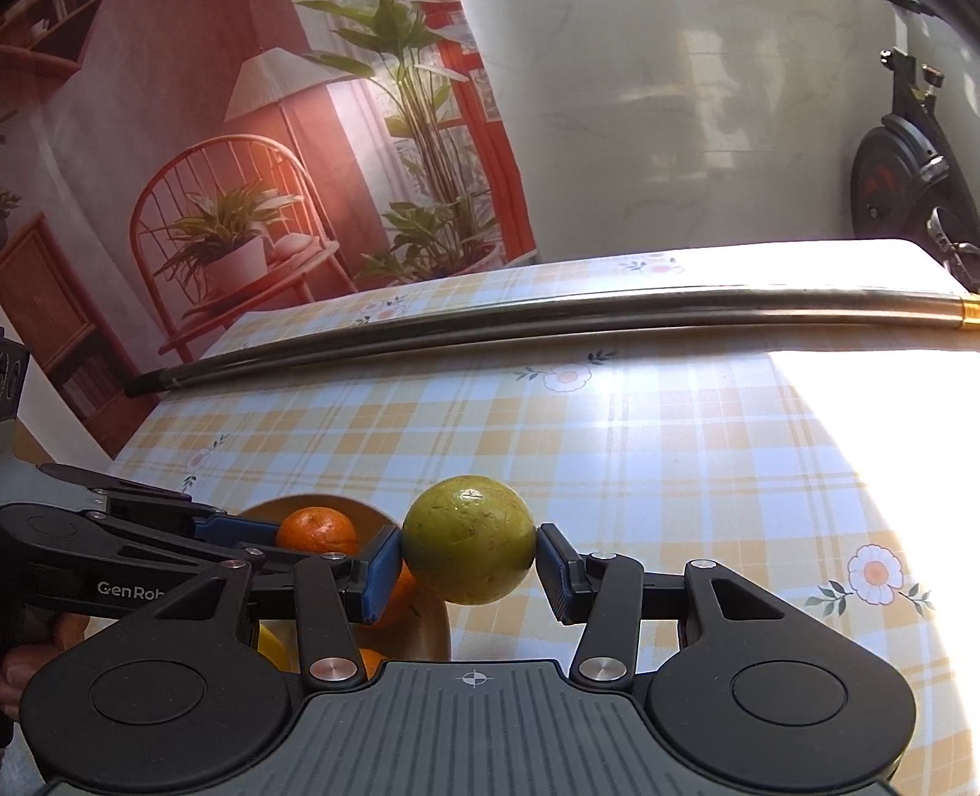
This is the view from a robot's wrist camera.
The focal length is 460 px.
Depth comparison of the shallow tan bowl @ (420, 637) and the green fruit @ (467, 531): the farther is the shallow tan bowl.
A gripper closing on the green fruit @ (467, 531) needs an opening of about 43 mm.
